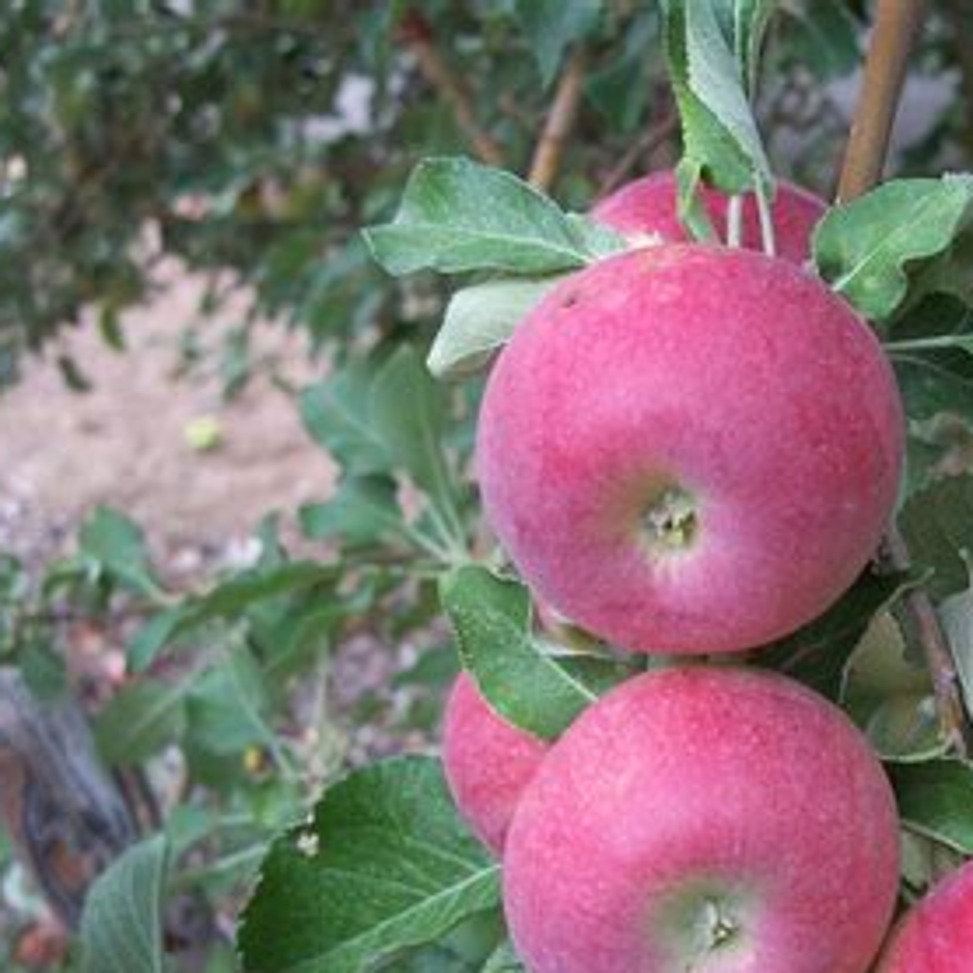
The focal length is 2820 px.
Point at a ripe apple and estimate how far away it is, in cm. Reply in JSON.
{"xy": [691, 449], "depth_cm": 48.0}
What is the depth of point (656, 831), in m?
0.48
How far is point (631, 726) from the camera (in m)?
0.49
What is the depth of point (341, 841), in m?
0.57
